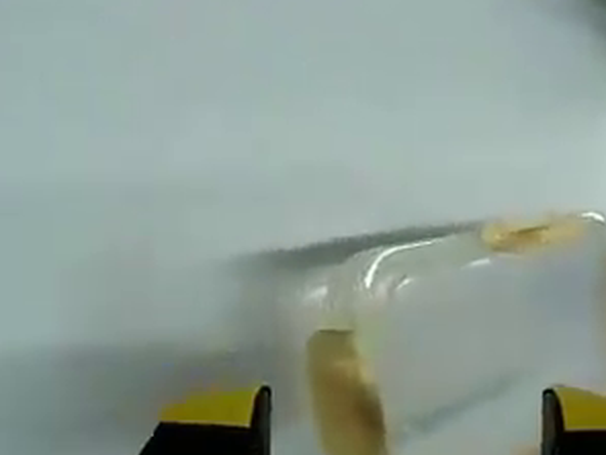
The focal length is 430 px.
the spot at x=117, y=390 camera distance = 16.5 cm
distance the spot at x=480, y=58 to the white table at x=170, y=52 = 20.8 cm
the white table at x=170, y=52 camera distance = 18.8 cm
the spot at x=576, y=224 distance from lens = 17.9 cm
the spot at x=480, y=58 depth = 26.9 cm
proximity winner the spot at x=84, y=193 vs the spot at x=451, y=146 = The spot at x=84, y=193
camera-to-spot at x=451, y=164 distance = 24.7 cm
the spot at x=230, y=214 z-depth = 19.4 cm
